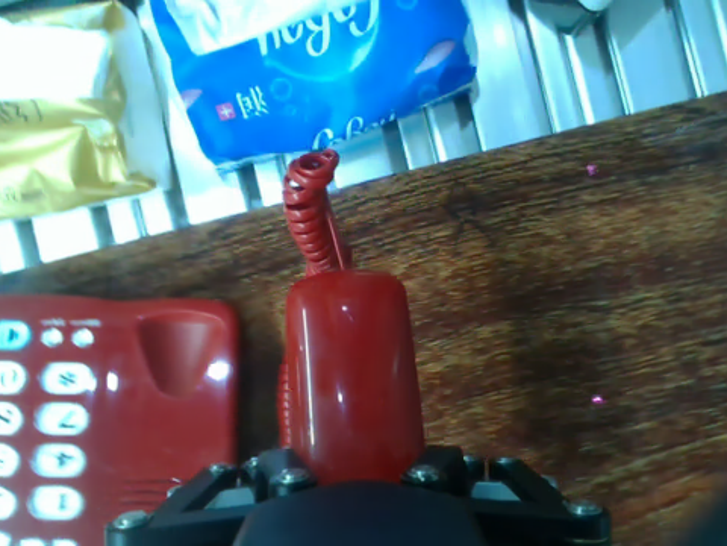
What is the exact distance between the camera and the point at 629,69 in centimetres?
35.7

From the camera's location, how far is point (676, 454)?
13.91 inches

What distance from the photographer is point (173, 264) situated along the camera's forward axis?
0.36 meters

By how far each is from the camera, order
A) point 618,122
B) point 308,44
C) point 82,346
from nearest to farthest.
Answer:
point 308,44 → point 82,346 → point 618,122

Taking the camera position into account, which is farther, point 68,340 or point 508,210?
point 508,210

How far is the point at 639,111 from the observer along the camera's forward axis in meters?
0.36

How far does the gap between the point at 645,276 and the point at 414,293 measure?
120 millimetres

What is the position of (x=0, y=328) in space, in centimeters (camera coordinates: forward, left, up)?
(33.5, 17.5, -2.7)

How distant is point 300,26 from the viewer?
308 millimetres

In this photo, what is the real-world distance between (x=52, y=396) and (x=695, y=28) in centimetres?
37.2

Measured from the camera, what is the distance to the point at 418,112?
0.36 m

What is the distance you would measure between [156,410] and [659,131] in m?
0.29

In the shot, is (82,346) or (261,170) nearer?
(82,346)

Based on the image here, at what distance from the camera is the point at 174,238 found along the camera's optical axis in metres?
0.36

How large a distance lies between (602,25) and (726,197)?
0.363ft

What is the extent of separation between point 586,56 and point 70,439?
12.56 inches

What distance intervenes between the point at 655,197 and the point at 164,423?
0.27m

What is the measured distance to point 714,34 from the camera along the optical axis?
0.36 metres

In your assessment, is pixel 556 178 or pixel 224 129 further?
pixel 556 178

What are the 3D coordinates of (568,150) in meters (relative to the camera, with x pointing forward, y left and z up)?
(0.355, -0.107, 0.063)

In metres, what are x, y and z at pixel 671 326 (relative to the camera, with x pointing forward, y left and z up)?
(0.354, -0.159, -0.028)

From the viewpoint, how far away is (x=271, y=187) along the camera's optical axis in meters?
0.36

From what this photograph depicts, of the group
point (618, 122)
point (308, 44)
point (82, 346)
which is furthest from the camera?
point (618, 122)
